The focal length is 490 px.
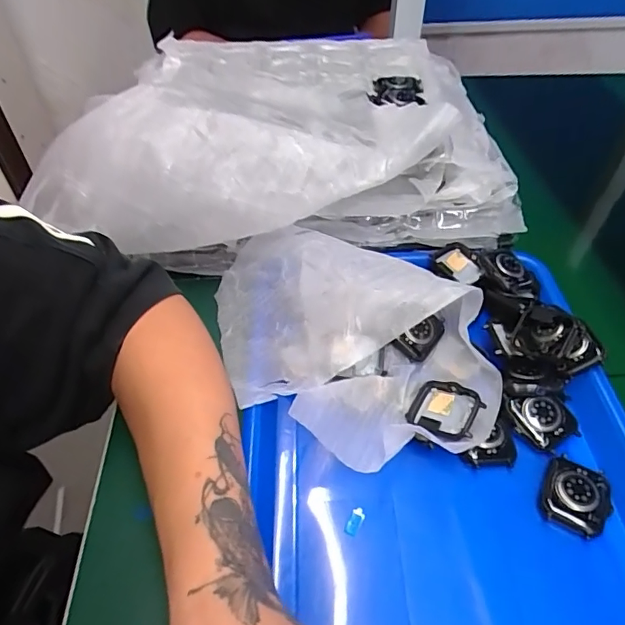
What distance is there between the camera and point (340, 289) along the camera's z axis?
0.344m

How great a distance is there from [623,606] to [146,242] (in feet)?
1.278

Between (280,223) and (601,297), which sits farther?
(601,297)

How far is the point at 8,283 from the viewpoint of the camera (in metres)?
0.262

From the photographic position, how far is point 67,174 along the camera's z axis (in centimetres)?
37.5

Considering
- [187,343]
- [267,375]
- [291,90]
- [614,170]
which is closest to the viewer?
[187,343]

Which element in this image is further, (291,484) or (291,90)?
(291,90)

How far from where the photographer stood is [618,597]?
266 mm

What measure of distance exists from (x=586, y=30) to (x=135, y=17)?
110.4cm

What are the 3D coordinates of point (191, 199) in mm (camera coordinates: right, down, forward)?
(-94, -88, 378)

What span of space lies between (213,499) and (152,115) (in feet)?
1.025

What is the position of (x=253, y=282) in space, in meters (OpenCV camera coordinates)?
(-0.048, -0.024, 0.395)

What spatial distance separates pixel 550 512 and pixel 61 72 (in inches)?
56.72

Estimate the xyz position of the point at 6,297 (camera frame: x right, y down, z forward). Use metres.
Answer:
(-0.165, -0.008, 0.262)

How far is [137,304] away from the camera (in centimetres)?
30.9

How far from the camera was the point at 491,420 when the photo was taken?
325mm

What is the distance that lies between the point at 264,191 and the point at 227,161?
3.9 centimetres

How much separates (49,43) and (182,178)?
1185 millimetres

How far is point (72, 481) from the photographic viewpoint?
104.4 centimetres

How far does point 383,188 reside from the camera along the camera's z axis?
41.4cm

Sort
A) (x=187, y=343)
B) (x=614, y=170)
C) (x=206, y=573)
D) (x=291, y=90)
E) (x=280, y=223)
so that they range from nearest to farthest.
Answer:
1. (x=206, y=573)
2. (x=187, y=343)
3. (x=280, y=223)
4. (x=291, y=90)
5. (x=614, y=170)

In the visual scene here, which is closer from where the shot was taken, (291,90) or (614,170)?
(291,90)

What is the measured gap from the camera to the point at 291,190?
36.3 cm
